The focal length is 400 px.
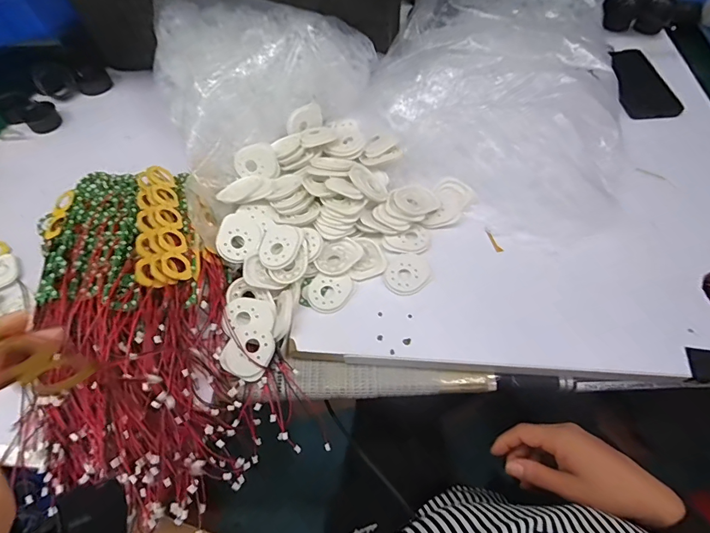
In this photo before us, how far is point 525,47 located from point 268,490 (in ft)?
3.56

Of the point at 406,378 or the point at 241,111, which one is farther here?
the point at 241,111

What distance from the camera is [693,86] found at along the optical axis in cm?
64.1

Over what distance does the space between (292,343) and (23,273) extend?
14.19 inches

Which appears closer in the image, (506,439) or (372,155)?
(506,439)

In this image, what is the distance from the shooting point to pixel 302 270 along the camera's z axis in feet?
1.53

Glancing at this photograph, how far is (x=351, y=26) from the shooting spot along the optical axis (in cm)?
61.6

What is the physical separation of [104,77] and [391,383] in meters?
0.72

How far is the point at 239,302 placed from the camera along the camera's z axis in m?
0.45

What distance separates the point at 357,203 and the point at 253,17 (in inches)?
12.50

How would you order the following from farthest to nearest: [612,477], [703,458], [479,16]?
[703,458] → [479,16] → [612,477]

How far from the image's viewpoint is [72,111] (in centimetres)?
67.9

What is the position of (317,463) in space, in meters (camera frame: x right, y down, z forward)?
(-0.096, 0.509, 1.039)

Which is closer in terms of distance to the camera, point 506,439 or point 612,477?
point 612,477

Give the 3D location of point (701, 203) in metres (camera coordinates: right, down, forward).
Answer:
(0.444, -0.081, 0.515)

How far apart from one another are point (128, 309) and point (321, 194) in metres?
0.24

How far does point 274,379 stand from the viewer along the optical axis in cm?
43.9

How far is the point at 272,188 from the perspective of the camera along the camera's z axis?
1.699 feet

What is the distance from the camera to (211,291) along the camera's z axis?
462 millimetres

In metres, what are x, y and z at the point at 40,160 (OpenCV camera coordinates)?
(-0.486, -0.164, 0.622)

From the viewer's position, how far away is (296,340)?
1.448 feet

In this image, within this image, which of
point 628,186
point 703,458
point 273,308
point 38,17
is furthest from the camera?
point 703,458

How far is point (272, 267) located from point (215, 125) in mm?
231
